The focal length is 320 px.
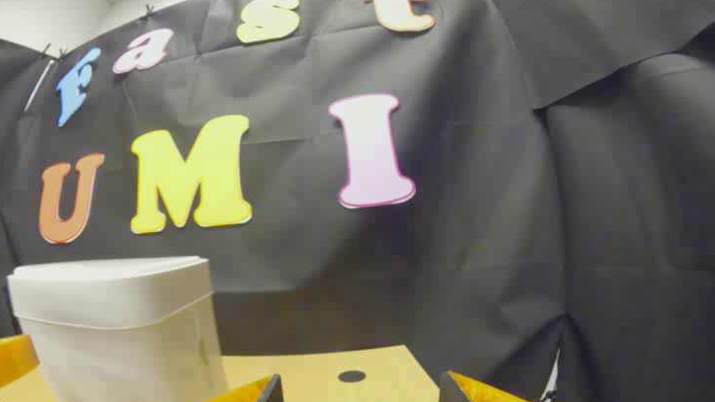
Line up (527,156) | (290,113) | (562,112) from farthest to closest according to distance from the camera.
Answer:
(290,113) > (527,156) > (562,112)

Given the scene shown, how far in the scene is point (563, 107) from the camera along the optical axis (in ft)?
1.966

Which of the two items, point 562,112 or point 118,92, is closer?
point 562,112

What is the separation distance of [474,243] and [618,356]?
18.48 inches

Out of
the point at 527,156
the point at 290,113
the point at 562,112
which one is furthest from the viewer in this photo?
the point at 290,113

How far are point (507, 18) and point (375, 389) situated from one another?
44.12 inches

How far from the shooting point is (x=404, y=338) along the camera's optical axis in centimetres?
68.7

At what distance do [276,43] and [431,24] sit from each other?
44.8cm

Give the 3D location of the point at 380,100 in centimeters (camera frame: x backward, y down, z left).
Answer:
(-72.7, -27.7, -5.4)

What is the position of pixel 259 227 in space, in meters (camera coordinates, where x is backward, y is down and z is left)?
(-0.706, 0.066, 0.228)

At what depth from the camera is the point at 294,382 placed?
518 millimetres

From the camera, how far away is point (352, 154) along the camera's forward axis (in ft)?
2.321

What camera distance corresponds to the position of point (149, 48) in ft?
2.586

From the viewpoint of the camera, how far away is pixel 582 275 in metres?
0.573

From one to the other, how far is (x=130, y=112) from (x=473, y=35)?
1026mm

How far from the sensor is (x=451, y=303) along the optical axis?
0.687 metres

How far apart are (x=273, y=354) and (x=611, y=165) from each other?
2.982ft

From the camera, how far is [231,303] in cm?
66.3

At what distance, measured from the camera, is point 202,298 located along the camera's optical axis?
0.975 ft

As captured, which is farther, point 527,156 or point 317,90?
point 317,90

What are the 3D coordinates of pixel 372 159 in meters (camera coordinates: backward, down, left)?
(-0.700, -0.106, -0.034)

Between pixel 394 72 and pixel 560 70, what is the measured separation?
1.366 feet

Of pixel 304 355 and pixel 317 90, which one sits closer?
pixel 304 355
